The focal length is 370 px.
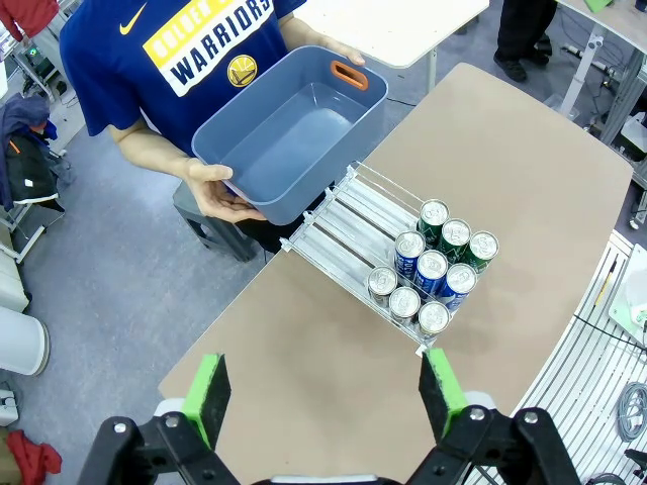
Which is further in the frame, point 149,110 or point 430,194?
point 430,194

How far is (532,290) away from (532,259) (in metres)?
0.069

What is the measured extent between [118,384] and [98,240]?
0.939 meters

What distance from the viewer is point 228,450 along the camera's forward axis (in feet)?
2.137

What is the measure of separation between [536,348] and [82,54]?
3.200 feet

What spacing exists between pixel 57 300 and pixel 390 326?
2.240 meters

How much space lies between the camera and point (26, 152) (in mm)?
1692

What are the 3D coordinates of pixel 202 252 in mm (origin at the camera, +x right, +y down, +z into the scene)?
(-651, 37, 1872)

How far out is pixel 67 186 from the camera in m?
2.308

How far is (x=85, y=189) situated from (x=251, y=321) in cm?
226.0

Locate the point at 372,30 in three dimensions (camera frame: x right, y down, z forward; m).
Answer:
(0.156, -0.703, 1.046)

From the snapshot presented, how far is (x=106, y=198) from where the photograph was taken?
7.100 ft

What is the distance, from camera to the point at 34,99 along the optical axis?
1739 mm

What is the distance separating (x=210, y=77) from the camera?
0.569 metres

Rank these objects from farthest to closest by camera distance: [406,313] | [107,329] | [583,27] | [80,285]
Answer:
[583,27], [80,285], [107,329], [406,313]

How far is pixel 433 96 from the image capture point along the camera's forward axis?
0.891 metres

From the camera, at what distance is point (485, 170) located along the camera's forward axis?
2.579ft

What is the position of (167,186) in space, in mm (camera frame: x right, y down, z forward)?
(-976, -364, 2098)

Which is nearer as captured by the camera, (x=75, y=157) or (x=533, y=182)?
(x=533, y=182)

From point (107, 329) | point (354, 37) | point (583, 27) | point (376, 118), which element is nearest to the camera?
point (376, 118)

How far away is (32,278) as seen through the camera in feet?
6.623

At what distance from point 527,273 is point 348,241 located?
0.392m

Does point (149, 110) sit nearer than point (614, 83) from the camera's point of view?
Yes
